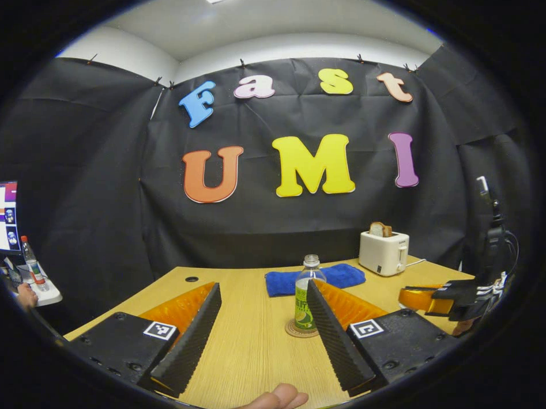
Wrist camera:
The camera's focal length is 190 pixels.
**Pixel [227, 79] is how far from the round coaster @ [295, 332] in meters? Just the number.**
1.255

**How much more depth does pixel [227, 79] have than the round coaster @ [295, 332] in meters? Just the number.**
0.504

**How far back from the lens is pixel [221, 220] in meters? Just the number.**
0.722

